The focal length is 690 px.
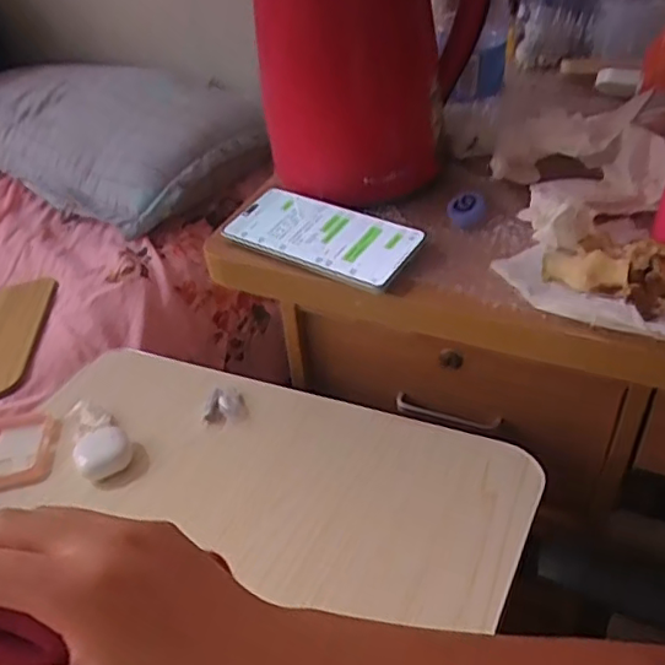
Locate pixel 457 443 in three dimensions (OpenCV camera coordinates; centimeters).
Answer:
(10.1, 9.0, 56.1)

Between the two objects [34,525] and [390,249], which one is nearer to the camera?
[34,525]

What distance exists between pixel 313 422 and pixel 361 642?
1.016 ft

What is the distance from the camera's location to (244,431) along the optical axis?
61.4cm

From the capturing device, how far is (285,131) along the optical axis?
60.2 centimetres

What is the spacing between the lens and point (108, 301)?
2.540ft

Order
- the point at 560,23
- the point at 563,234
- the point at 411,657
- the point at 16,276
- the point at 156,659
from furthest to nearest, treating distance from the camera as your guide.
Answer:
the point at 16,276 > the point at 560,23 > the point at 563,234 > the point at 411,657 > the point at 156,659

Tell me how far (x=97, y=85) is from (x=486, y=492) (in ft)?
2.668

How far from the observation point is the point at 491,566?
526mm

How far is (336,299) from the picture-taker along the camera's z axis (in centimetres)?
53.2

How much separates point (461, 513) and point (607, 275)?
0.211 m

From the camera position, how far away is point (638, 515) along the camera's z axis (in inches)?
34.06

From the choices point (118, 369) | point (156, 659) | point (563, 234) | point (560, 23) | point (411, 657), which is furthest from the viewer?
point (560, 23)

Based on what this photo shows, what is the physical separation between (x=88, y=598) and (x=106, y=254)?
26.25 inches

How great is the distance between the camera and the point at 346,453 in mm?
574

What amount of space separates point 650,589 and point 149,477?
0.398 m

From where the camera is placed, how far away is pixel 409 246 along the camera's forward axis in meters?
0.528

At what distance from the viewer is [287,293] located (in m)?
0.548

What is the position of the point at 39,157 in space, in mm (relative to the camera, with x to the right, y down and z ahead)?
(-409, -244, 966)

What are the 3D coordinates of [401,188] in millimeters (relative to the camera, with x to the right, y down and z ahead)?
(59, -123, 588)

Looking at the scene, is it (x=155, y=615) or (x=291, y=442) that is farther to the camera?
(x=291, y=442)

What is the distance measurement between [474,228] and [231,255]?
0.198m
